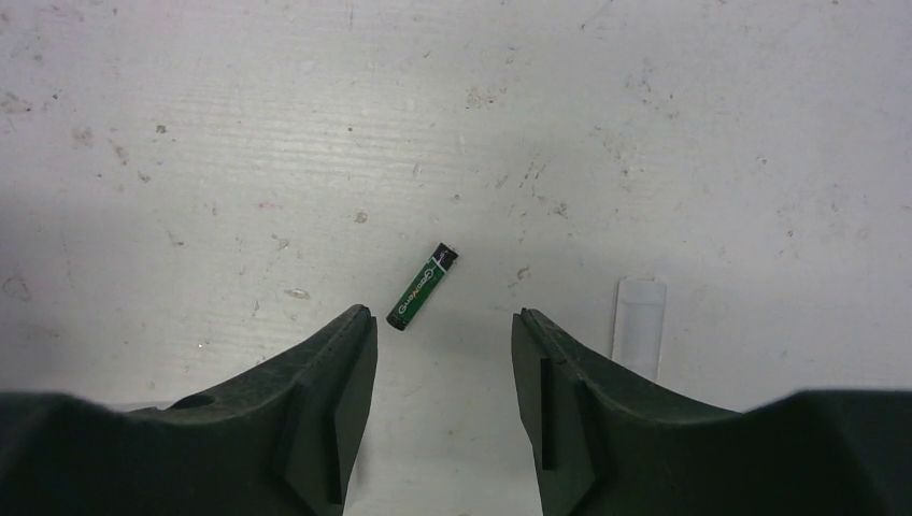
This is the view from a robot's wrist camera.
Query: sideways offset the green battery near column 431, row 273 vs gripper
[centimeters]
Result: 0.6 cm to the left.
Query: Distance the end effector must still advance to draw level with the green battery near column 431, row 273 (centimeters)?
Result: 4.4 cm.
